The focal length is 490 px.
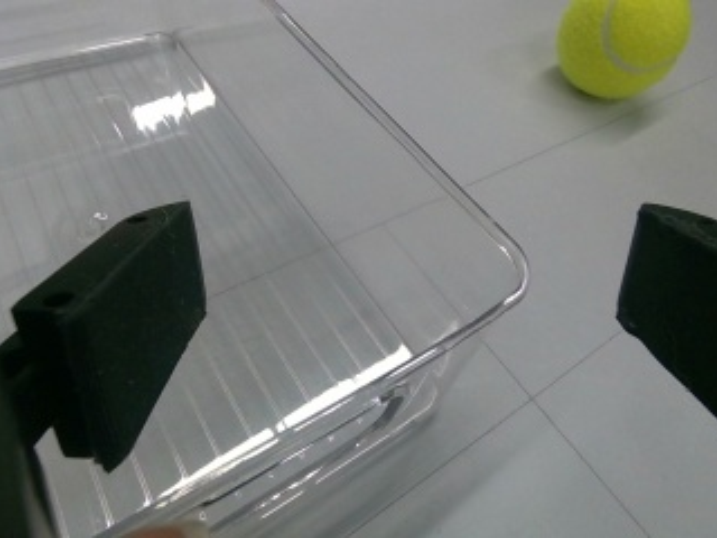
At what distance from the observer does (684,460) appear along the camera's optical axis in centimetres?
15.9

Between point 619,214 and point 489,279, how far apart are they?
0.084 meters

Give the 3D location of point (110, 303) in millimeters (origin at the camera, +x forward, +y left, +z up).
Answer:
(70, 35, -5)

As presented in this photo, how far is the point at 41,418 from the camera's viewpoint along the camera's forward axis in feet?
0.215

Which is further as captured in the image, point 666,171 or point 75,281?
point 666,171

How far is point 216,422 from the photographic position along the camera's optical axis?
15.1 cm

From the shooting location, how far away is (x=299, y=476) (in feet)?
0.473

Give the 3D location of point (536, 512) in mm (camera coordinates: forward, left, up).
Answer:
(146, -55, -74)

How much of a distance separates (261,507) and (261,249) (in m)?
0.093

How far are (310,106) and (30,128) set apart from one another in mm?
125

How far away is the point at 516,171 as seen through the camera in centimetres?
23.6

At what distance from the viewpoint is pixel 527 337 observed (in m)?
0.181

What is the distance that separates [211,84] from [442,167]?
125mm

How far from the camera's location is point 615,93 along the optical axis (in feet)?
0.861

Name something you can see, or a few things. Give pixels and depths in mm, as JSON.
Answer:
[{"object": "ball", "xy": [624, 43], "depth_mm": 239}]

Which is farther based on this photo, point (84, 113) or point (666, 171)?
point (666, 171)

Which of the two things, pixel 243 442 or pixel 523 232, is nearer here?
pixel 243 442

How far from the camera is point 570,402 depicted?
0.167 m
